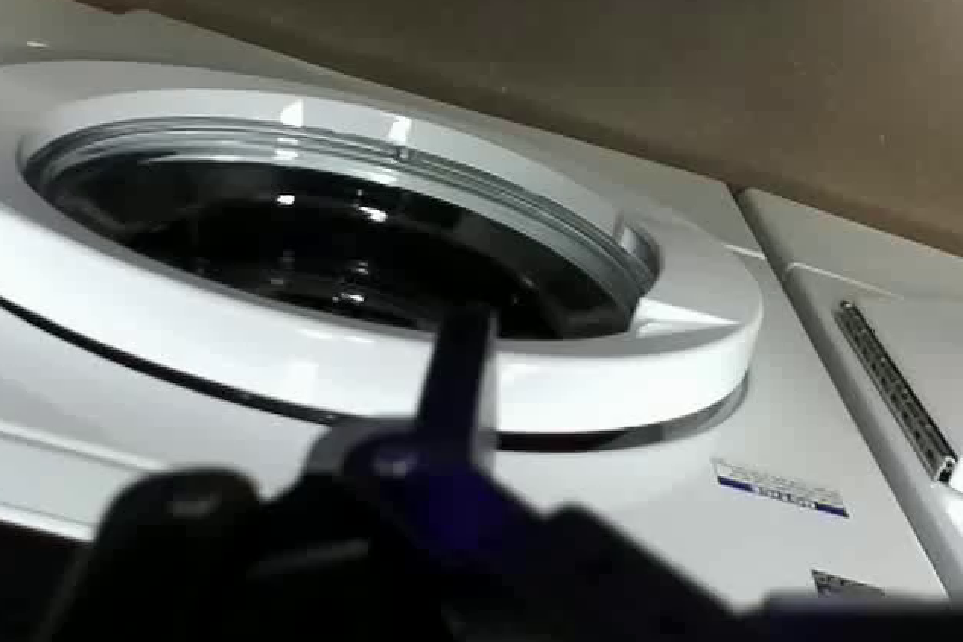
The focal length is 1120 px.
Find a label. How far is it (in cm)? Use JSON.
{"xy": [740, 476], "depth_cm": 60.6}
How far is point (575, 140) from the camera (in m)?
1.286
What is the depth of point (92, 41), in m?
1.050
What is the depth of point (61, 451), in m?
0.449
